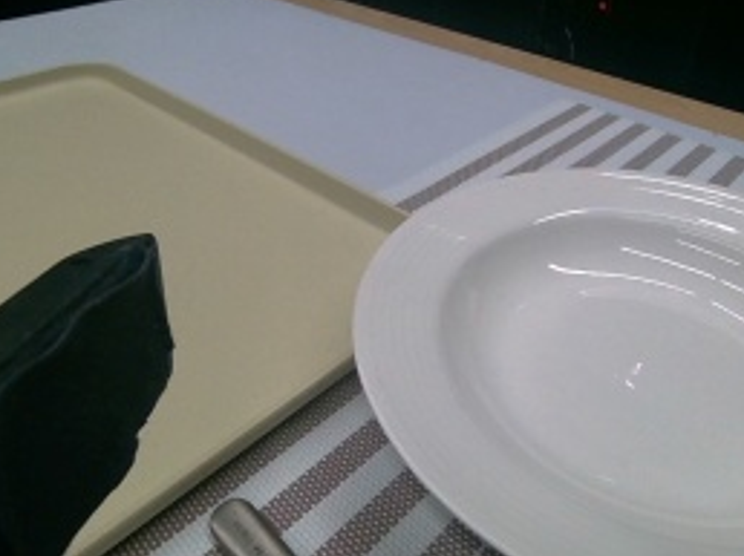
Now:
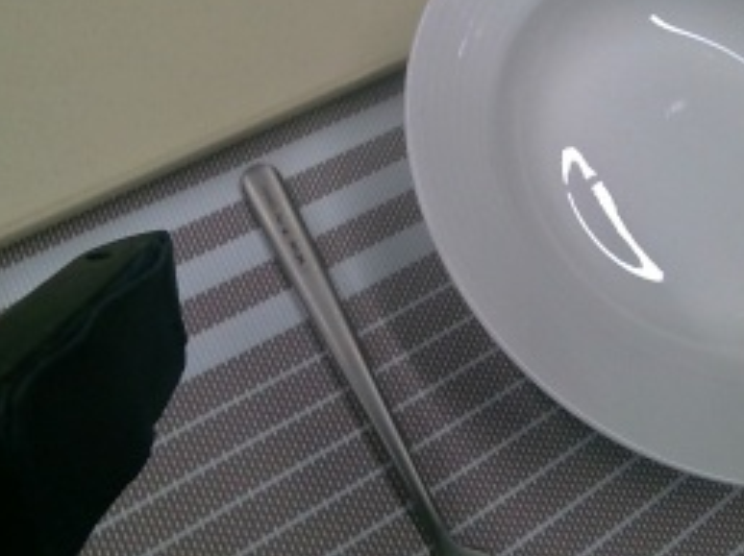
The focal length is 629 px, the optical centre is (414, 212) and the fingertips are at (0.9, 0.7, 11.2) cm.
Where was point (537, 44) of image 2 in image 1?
[463, 310]
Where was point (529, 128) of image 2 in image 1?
[484, 377]
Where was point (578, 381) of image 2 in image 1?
out of view
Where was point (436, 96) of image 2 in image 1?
[389, 365]
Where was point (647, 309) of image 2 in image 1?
[659, 504]
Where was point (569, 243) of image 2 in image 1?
[562, 463]
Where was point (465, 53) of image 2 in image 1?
[403, 329]
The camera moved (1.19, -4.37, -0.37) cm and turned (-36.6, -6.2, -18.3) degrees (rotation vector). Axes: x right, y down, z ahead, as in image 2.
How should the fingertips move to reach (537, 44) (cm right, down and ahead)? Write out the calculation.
Match in image 1: (463, 310)
Lens distortion: small
Corrected for the turn = (463, 310) rotated by (36.6, 6.2, 18.3) degrees = (576, -87)
Disparity in y = -87 − 44 = -131 px
Pixels from centre = -87 − 212 = -299 px
Depth = (focal length × move down − pixels from centre × move ahead) / disparity = (629 × (-4.37) − (-299) × (-0.37)) / (-131) = (-2748.73 − 110.63) / (-131) = -2859.36 / (-131) = 21.8 cm
Right of the camera = (x − centre x) × depth / focal length = (537 − 414) × 21.8 / 629 = 4.3 cm
Down from the camera = (y − centre y) × depth / focal length = (44 − 212) × 21.8 / 629 = -5.8 cm
Offset = (right, down, depth) − fingertips = (4.3, -5.8, 21.8) − (0.9, 0.7, 11.2) = (3.4, -6.5, 10.6) cm
Between the fingers? no
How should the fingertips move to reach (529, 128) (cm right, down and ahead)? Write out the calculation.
Match in image 1: (484, 377)
Lens distortion: small
Corrected for the turn = (484, 377) rotated by (36.6, 6.2, 18.3) degrees = (568, -7)
Disparity in y = -7 − 128 = -135 px
Pixels from centre = -7 − 212 = -219 px
Depth = (focal length × move down − pixels from centre × move ahead) / disparity = (629 × (-4.37) − (-219) × (-0.37)) / (-135) = (-2748.73 − 81.03) / (-135) = -2829.76 / (-135) = 21.0 cm
Right of the camera = (x − centre x) × depth / focal length = (529 − 414) × 21.0 / 629 = 3.8 cm
Down from the camera = (y − centre y) × depth / focal length = (128 − 212) × 21.0 / 629 = -2.8 cm
Offset = (right, down, depth) − fingertips = (3.8, -2.8, 21.0) − (0.9, 0.7, 11.2) = (2.9, -3.5, 9.8) cm
Between the fingers? no
